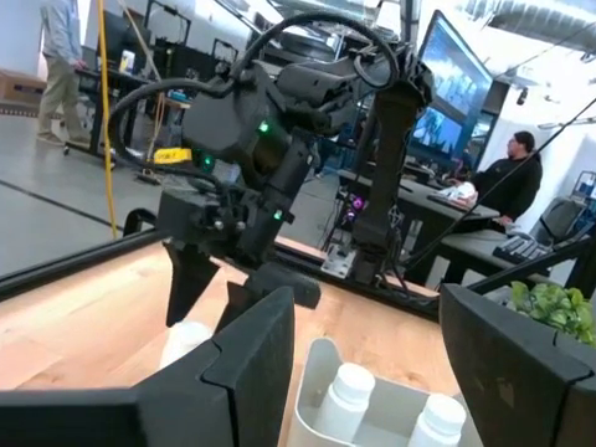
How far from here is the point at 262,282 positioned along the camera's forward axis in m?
0.322

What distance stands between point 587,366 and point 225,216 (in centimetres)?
29.2

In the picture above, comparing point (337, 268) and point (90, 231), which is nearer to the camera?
point (337, 268)

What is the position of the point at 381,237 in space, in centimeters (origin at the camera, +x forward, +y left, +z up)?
(73.5, -15.6, -2.6)

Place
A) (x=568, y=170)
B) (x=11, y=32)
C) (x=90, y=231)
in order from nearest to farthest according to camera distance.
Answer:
1. (x=90, y=231)
2. (x=568, y=170)
3. (x=11, y=32)

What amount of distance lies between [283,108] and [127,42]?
170.25 inches

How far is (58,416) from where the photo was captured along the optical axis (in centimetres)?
3.6

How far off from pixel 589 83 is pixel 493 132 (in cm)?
106.2

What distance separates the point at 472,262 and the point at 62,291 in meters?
0.993

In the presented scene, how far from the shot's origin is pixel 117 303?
0.515 meters

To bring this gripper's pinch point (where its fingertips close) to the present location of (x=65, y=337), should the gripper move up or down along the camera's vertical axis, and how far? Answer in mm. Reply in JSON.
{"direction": "down", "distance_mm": 98}

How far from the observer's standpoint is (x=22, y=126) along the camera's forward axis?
16.458 ft

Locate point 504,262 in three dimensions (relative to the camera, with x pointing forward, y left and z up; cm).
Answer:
(107.2, -57.4, -10.9)

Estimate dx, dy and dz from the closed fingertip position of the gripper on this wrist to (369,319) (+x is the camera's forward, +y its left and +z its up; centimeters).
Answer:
(56.1, -10.3, -14.2)

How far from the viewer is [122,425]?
3.6cm

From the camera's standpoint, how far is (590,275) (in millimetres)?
637

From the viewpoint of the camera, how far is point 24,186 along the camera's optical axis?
10.422 ft

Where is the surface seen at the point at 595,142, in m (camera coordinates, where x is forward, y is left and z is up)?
(3.996, -3.139, 0.861)

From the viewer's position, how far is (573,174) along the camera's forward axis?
13.606ft

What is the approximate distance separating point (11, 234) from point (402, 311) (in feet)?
8.241

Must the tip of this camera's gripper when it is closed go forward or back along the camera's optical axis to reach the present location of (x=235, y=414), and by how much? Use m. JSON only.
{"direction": "back", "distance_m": 0.049}

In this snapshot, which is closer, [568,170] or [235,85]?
[235,85]

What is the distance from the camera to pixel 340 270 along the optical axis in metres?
0.790

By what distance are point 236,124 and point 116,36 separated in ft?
14.341

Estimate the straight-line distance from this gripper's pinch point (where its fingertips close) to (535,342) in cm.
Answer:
4.8

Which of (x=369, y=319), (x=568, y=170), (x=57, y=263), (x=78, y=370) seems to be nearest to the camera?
(x=78, y=370)

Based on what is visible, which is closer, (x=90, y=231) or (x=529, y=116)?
(x=90, y=231)
